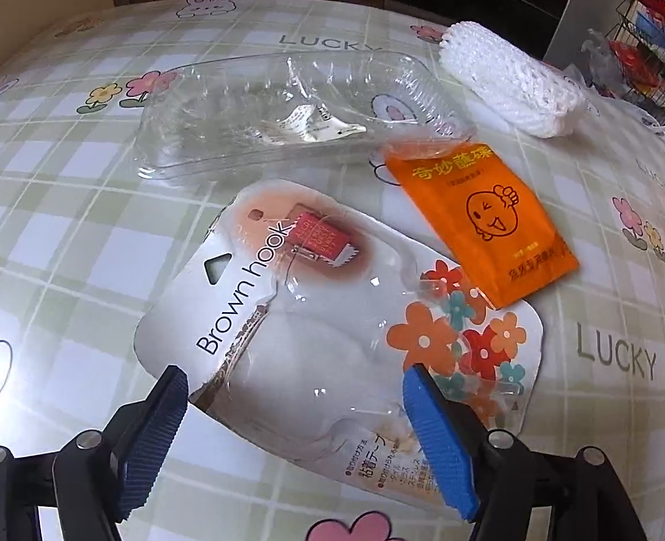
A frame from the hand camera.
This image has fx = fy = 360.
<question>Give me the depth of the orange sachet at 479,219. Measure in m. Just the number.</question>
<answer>0.175</answer>
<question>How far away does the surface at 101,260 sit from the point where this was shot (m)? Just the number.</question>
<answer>0.145</answer>
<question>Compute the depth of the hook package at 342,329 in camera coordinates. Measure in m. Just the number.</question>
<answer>0.135</answer>
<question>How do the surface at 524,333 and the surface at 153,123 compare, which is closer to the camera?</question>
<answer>surface at 524,333</answer>
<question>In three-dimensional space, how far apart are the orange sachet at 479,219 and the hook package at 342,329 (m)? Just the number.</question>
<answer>0.097</answer>
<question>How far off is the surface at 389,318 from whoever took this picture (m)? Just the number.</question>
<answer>0.142</answer>
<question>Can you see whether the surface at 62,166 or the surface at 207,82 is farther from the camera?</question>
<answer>surface at 207,82</answer>
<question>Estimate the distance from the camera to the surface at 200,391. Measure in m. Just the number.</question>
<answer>0.117</answer>
